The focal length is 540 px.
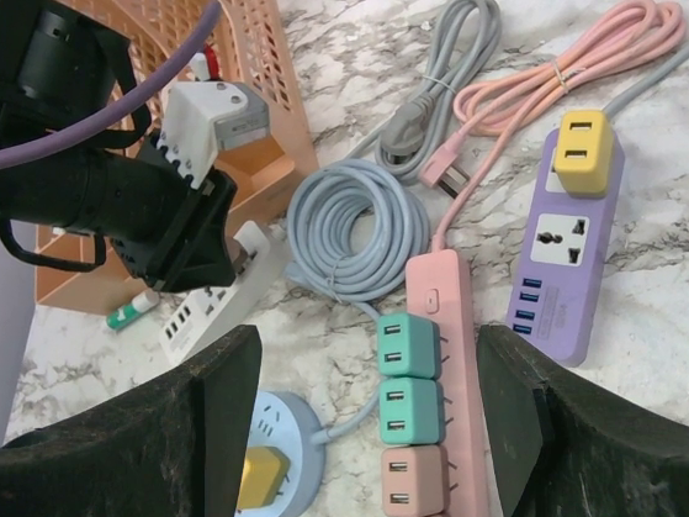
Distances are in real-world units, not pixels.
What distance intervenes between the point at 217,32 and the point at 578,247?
524 millimetres

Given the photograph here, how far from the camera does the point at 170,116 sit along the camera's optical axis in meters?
0.38

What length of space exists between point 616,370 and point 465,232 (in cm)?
15.1

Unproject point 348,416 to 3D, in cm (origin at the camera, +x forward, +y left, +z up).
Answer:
(43.5, -0.4, -12.9)

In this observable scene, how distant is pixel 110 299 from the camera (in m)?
0.62

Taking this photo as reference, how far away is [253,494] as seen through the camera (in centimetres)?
39.8

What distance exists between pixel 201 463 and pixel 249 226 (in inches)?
16.71

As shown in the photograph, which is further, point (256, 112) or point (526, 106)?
point (526, 106)

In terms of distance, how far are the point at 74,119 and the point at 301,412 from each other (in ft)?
0.88

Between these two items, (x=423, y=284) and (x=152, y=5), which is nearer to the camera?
(x=423, y=284)

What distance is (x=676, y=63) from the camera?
0.35 m

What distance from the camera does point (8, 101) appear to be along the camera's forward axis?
29.6cm

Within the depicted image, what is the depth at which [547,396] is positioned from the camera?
0.09 meters

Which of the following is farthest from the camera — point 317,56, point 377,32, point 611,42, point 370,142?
point 317,56

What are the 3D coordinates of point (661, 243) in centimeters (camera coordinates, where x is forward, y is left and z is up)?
(33.0, -20.7, 1.0)

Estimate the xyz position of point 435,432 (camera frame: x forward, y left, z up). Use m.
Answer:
(0.336, -0.059, -0.111)

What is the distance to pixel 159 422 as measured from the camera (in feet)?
0.28

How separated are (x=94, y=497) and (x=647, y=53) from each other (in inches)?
16.20

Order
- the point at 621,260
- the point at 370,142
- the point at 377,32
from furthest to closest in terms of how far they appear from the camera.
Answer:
1. the point at 377,32
2. the point at 370,142
3. the point at 621,260

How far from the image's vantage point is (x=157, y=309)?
616mm

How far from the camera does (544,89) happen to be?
39.0 centimetres

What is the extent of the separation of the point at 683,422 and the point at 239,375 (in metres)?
0.29

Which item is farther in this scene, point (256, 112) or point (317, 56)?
point (317, 56)
